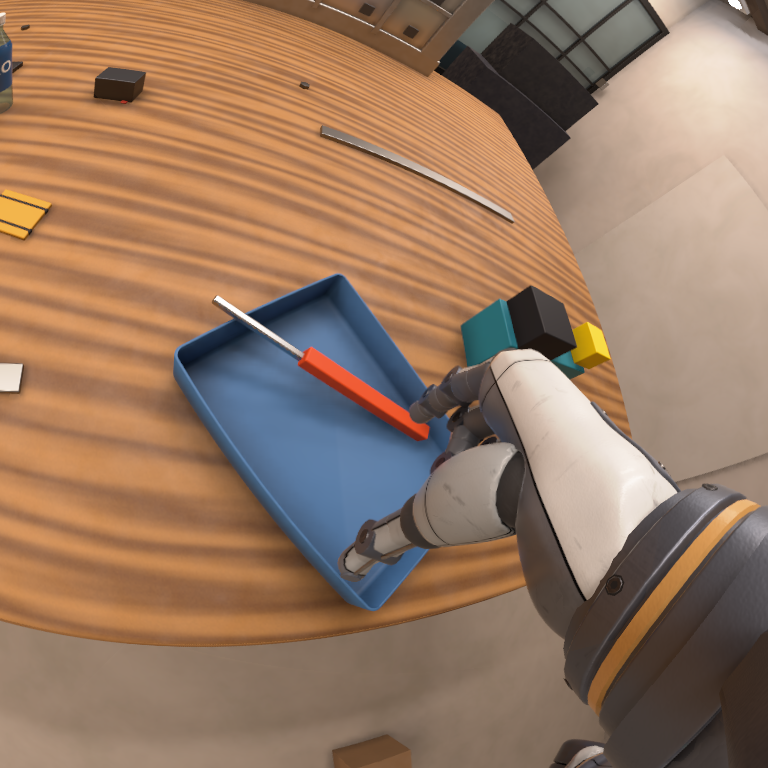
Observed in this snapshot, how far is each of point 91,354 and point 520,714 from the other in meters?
2.095

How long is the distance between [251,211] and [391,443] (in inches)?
14.14

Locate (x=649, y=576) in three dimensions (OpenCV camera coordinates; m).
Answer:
(0.045, 0.033, 0.045)

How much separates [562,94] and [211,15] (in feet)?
7.194

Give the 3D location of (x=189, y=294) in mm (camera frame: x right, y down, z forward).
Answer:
(-214, -98, 359)

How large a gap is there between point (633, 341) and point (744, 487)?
1.184 meters

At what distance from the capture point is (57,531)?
21.2 cm

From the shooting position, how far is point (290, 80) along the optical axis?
2.053ft

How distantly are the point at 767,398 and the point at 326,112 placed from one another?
2353 millimetres

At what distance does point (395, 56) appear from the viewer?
1.047 metres

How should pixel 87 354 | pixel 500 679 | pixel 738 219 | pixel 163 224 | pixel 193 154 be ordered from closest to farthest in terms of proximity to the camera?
pixel 87 354
pixel 163 224
pixel 193 154
pixel 500 679
pixel 738 219

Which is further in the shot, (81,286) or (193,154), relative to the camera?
(193,154)

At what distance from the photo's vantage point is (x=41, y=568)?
0.623 feet

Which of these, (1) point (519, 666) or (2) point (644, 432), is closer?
(1) point (519, 666)

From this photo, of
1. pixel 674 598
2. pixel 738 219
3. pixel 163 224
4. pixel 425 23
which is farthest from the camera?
pixel 738 219

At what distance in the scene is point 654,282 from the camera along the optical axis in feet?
6.255

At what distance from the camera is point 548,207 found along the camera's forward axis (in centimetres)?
115.2

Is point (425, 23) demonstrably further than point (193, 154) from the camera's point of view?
Yes

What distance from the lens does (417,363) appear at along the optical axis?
1.647 feet

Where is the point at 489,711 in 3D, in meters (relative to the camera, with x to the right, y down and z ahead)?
(0.467, 1.448, 1.127)

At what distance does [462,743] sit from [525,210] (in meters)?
2.055

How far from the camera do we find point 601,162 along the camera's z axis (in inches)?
89.58

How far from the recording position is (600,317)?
7.442 ft
